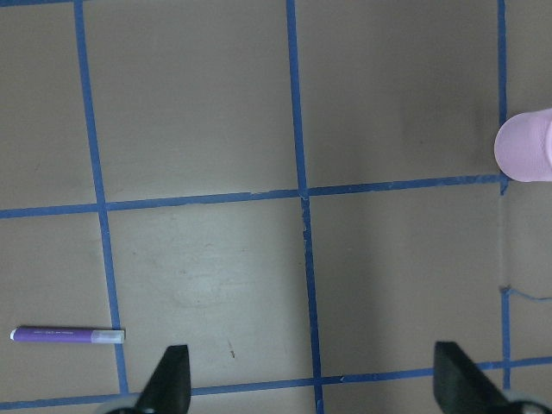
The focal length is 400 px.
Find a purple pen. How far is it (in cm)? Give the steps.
Position in the image: (21, 334)
Edge pixels: (10, 333), (124, 337)
Size in the image = sqrt((124 - 10)^2 + (337 - 333)^2) = 114 px
Real size ≈ 13.8 cm
Distance = focal length * real size / size in the image = 400 * 13.8 / 114 = 48.4 cm
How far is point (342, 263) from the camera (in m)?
0.489
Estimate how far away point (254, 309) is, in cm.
49.3
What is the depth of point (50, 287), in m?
0.485
